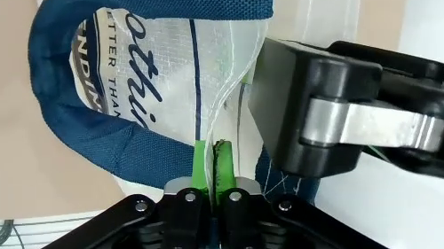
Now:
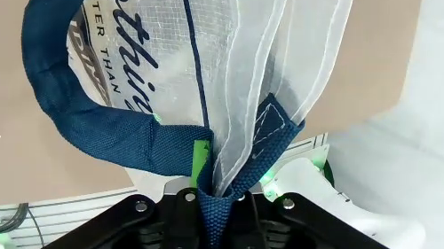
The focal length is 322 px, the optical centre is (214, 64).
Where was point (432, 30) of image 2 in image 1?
hidden
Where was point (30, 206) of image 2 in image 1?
[15, 224]
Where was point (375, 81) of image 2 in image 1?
hidden
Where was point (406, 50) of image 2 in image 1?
hidden
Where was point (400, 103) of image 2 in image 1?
hidden
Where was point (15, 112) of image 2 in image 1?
[7, 131]
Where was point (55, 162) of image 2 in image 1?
[43, 181]
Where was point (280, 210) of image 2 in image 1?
on the gripper
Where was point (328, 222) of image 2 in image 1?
on the gripper
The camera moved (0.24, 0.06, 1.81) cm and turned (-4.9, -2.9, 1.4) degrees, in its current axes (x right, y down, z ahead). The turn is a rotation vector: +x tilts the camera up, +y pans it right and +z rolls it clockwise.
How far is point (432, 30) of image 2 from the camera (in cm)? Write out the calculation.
Same point in image 1: hidden, so can't triangulate
Depth ≈ 63.3 cm
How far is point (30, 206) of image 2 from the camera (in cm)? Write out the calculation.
Same point in image 1: (15, 224)
Lens distortion: too large to triangulate
Depth ≈ 48.3 cm
